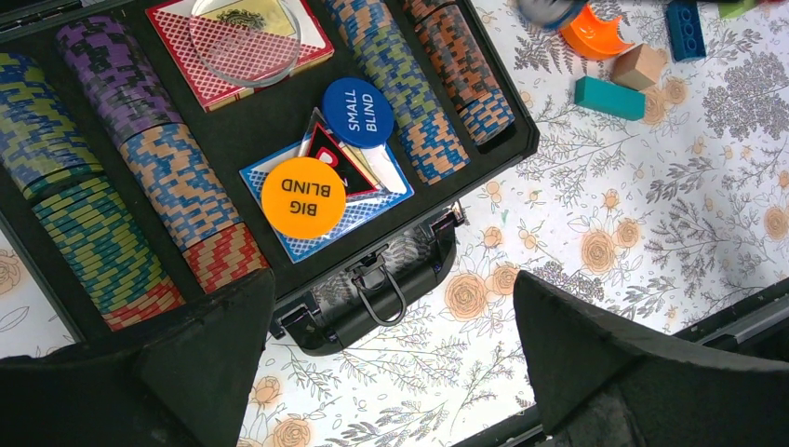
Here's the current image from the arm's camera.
**Gripper fingertips — closer to the blue disc at (357, 109) or the teal block at (601, 95)?**
the blue disc

**Q: lateral offset of the orange BIG BLIND disc at (302, 196) from the end effector's fingertips.**
5.3 cm left

**Along the approach axis only, how far from the fingertips to the orange BIG BLIND disc at (302, 196)?**
8.3 cm

